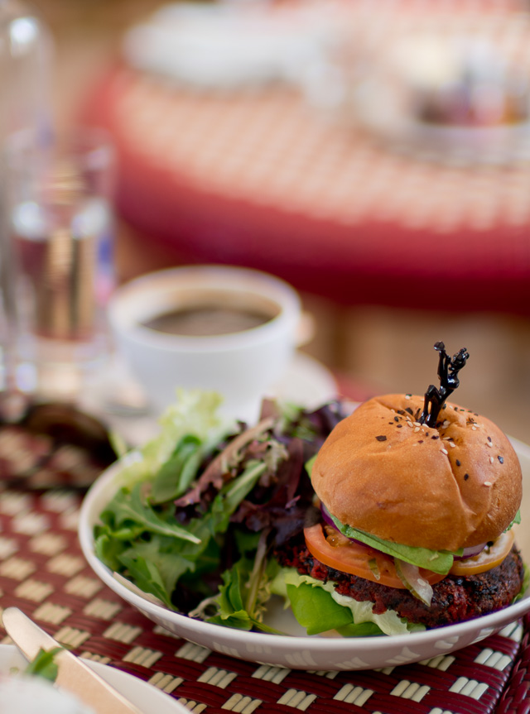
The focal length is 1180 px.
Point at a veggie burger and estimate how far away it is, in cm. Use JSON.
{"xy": [418, 509], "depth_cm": 50.3}
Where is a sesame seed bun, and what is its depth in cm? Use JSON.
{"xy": [419, 474], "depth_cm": 50.6}
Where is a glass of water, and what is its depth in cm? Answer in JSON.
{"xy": [60, 257], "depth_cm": 75.8}
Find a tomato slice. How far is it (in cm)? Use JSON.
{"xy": [355, 558], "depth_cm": 52.3}
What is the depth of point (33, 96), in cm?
89.9
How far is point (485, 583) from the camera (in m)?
0.518
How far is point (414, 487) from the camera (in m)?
0.504
